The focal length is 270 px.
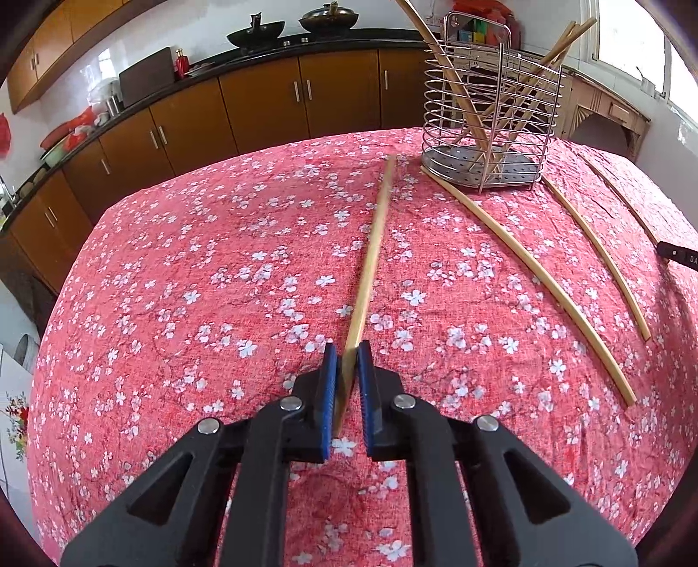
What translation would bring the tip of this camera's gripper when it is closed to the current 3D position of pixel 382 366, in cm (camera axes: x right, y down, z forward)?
(1.6, 0.4, -0.8)

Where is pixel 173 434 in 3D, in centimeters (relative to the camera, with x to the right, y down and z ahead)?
(-9.0, 7.7, 10.1)

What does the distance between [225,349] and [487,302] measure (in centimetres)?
14.8

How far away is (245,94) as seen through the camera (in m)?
0.931

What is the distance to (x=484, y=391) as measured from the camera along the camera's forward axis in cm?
10.9

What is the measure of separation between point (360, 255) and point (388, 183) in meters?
0.089

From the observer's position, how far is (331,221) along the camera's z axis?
19.2cm

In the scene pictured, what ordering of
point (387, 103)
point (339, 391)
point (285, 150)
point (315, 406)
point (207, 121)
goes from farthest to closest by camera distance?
point (387, 103)
point (207, 121)
point (285, 150)
point (339, 391)
point (315, 406)

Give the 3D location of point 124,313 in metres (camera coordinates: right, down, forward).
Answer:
(-0.170, 0.023, 0.151)

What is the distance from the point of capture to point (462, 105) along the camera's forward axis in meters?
0.172

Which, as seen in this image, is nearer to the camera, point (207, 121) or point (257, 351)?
point (257, 351)

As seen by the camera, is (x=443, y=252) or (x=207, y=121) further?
(x=207, y=121)

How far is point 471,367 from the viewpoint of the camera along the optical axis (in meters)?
0.117

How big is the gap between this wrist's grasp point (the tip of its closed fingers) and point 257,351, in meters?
0.047

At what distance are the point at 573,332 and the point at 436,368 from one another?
9.5 centimetres

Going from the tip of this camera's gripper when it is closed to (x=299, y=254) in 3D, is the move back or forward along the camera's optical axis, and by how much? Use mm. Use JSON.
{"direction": "forward", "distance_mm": 43}

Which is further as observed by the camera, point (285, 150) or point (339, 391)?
point (285, 150)

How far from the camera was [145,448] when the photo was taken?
0.093 m

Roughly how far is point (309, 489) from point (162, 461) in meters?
0.069

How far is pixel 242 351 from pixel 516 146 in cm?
40.0

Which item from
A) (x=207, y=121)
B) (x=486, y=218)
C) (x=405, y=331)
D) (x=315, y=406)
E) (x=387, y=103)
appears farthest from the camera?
(x=387, y=103)

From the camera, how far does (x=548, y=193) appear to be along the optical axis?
0.695 ft

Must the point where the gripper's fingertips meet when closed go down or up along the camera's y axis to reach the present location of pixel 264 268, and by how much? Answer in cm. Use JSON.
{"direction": "up", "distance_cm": 4.5}

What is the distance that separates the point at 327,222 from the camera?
193 mm

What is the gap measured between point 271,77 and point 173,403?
1.283m

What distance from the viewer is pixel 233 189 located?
24.0cm

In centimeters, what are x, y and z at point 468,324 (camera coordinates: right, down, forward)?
(6.4, 2.2, 13.2)
